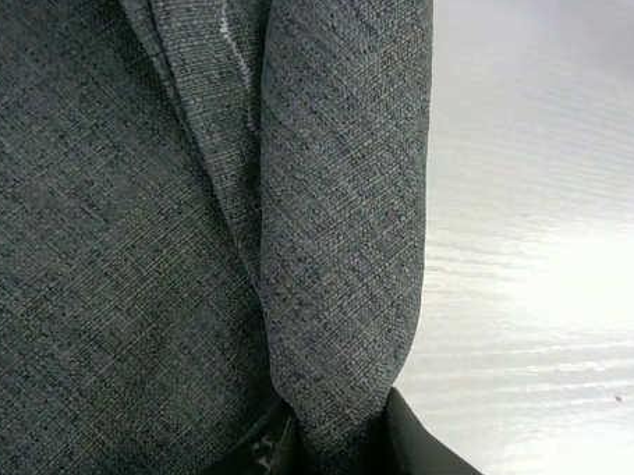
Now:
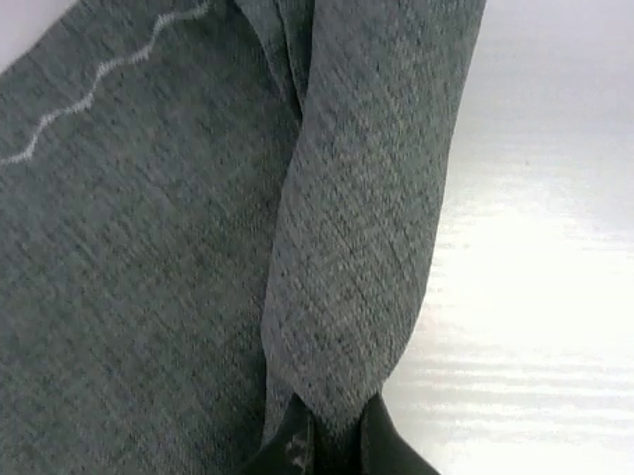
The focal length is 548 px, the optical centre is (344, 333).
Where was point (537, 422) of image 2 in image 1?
[520, 311]
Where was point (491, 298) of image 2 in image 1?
[487, 198]
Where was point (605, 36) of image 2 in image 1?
out of view
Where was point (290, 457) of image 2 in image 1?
on the gripper
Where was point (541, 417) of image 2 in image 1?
[523, 306]
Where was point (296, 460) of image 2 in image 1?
on the gripper
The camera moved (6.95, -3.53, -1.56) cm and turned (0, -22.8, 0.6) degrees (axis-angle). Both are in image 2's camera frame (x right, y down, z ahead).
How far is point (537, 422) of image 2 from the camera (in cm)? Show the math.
Match in image 1: (520, 311)
Lens distortion: small
With the camera's turn undone = (520, 311) rotated by (0, 22.8, -0.6) degrees = (813, 302)
Disparity in x = 813 - 537 = 276 px
Pixels from centre = 813 - 344 = 469 px
Depth = (focal length * move right - pixels from centre * move ahead) / disparity = (548 * 6.95 - 469 * (-1.56)) / 276 = (3808.6 - (-731.64)) / 276 = 4540.24 / 276 = 16.5 cm
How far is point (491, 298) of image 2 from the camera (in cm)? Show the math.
Match in image 1: (487, 198)
Lens distortion: small
With the camera's turn undone = (487, 198) rotated by (0, 22.8, -0.6) degrees = (761, 165)
Disparity in x = 761 - 491 = 270 px
Pixels from centre = 761 - 344 = 417 px
Depth = (focal length * move right - pixels from centre * move ahead) / disparity = (548 * 6.95 - 417 * (-1.56)) / 270 = (3808.6 - (-650.52)) / 270 = 4459.12 / 270 = 16.5 cm
